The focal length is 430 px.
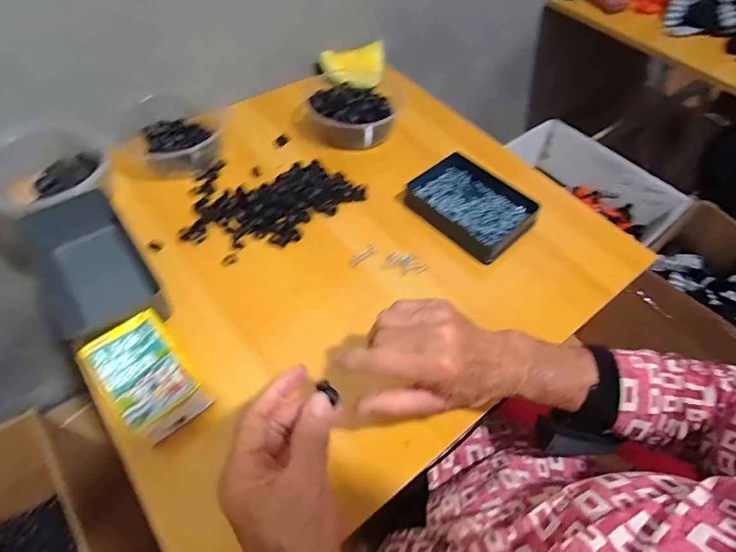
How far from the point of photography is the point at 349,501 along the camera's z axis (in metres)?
0.361

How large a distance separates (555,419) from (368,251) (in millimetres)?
274

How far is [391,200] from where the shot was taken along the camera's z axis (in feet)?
1.914

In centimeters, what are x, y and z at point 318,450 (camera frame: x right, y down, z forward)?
(-2.9, 10.7, 26.8)

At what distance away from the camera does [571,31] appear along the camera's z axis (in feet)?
3.249

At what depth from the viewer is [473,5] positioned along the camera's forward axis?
43.38 inches

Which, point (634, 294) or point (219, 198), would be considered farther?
point (634, 294)

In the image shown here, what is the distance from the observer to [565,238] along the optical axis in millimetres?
525

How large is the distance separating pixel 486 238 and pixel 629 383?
24.6 centimetres

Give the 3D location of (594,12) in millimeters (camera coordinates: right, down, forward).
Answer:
(527, -614, 959)

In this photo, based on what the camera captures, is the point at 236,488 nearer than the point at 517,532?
Yes

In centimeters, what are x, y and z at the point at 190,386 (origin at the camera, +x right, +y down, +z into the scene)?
(-15.3, 9.6, 39.0)

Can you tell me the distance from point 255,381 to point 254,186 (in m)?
0.270

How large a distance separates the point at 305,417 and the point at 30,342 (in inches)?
26.97

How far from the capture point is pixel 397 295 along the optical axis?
0.481 meters

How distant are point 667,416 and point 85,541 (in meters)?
0.669

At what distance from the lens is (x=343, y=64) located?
2.301ft

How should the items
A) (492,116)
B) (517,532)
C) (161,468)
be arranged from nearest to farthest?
(517,532)
(161,468)
(492,116)

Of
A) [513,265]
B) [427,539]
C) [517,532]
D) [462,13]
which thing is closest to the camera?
[517,532]

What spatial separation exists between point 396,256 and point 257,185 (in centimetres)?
21.8

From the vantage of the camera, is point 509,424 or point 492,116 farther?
point 492,116

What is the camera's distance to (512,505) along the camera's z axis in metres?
0.329

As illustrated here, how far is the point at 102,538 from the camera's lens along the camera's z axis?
580 mm
